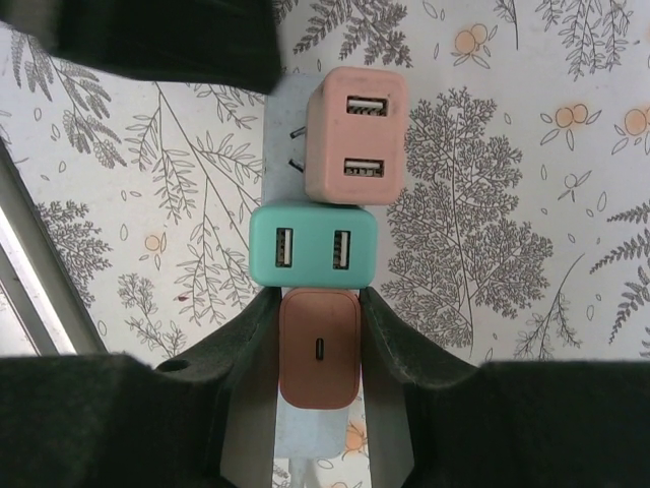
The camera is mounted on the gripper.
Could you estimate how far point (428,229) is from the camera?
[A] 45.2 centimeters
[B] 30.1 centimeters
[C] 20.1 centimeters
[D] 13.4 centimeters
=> [C]
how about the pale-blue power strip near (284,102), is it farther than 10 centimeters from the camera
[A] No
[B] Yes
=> [B]
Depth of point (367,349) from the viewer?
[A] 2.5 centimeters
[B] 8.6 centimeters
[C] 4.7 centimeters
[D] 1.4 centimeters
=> [B]
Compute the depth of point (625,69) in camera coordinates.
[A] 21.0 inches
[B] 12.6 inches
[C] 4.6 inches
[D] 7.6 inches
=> [D]
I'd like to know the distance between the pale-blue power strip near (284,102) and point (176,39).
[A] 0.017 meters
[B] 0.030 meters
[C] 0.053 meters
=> [C]
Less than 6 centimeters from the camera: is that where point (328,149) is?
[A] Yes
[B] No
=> [B]
